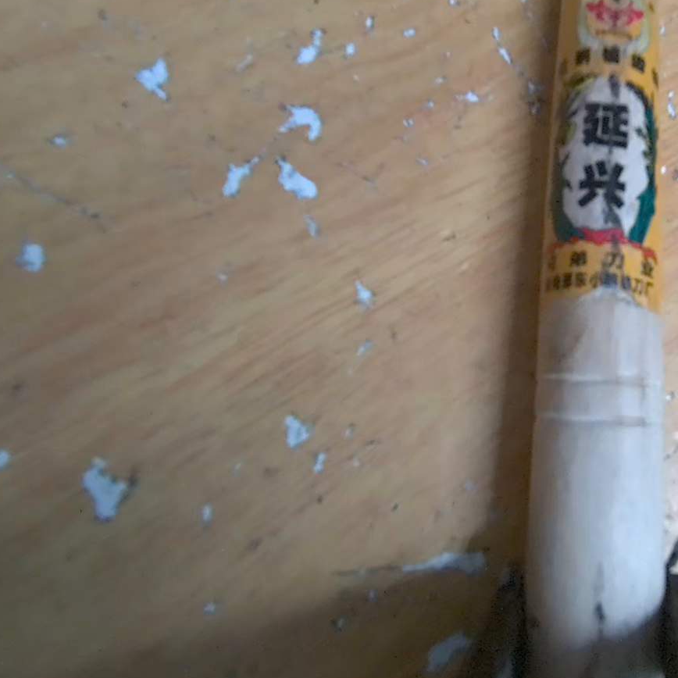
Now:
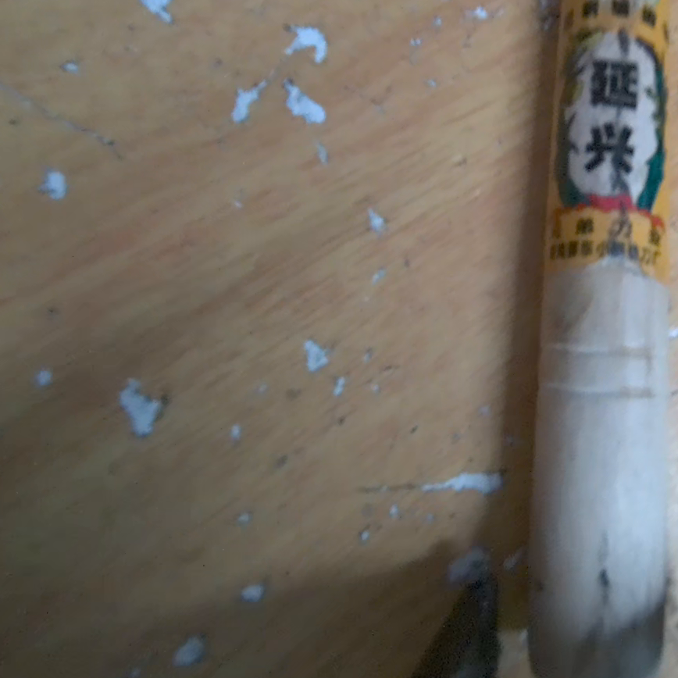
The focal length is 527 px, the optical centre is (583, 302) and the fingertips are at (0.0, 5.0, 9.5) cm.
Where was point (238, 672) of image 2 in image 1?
out of view
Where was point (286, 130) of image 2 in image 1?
[277, 205]
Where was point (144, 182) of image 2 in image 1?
[127, 254]
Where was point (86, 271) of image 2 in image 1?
[57, 345]
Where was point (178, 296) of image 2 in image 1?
[154, 371]
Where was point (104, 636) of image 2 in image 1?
out of view
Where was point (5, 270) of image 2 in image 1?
out of view
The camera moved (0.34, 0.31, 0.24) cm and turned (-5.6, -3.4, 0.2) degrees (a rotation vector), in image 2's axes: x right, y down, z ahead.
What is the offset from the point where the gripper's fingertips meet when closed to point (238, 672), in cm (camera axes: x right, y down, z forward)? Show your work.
In image 1: out of view, so can't triangulate
Depth ≈ 8.8 cm
Right of the camera ≈ -5.8 cm
Down from the camera ≈ 5.8 cm
Offset = (right, down, depth) − fingertips = (-5.8, 5.8, 8.8) − (0.0, 5.0, 9.5) = (-5.8, 0.8, -0.7) cm
If I closed now, would that point be between the fingertips? no
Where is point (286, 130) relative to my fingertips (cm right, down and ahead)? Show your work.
In image 1: (277, 205)
Lens distortion: small, but non-square pixels can throw off triangulation
Depth ≈ 9.8 cm
Right of the camera ≈ -5.6 cm
Down from the camera ≈ -3.0 cm
Offset = (right, down, depth) − fingertips = (-5.6, -3.0, 9.8) − (0.0, 5.0, 9.5) = (-5.6, -8.0, 0.3) cm
If I closed now, would that point be between the fingertips? no
